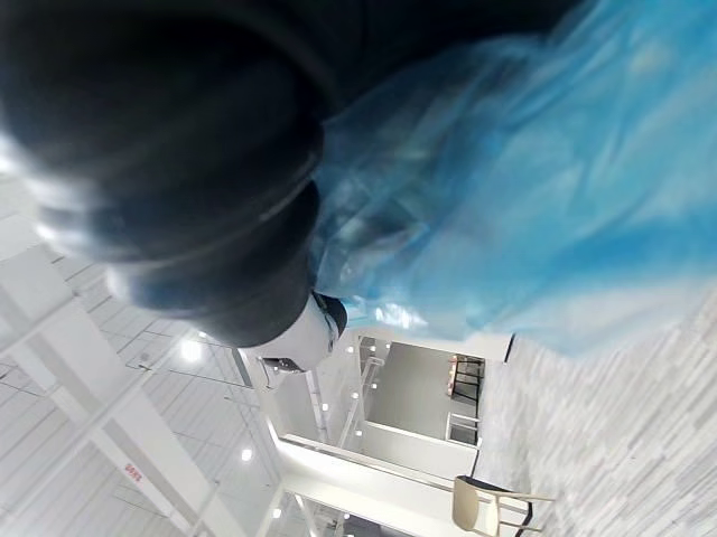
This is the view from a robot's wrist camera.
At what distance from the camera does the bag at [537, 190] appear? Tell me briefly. Approximately 7.4 centimetres.
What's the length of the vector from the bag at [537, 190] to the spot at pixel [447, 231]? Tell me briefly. About 2.1 centimetres.
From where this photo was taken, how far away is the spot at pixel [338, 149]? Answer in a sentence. That's 6.8 centimetres.
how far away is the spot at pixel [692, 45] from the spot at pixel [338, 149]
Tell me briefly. approx 6.9 centimetres
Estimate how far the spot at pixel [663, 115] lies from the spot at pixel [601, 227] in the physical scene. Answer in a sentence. It comes to 2.3 centimetres.
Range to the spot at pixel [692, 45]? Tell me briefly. Maybe 6.0 centimetres.
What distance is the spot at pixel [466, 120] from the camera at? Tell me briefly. Maybe 6.7 centimetres.
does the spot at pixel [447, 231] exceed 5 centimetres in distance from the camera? Yes
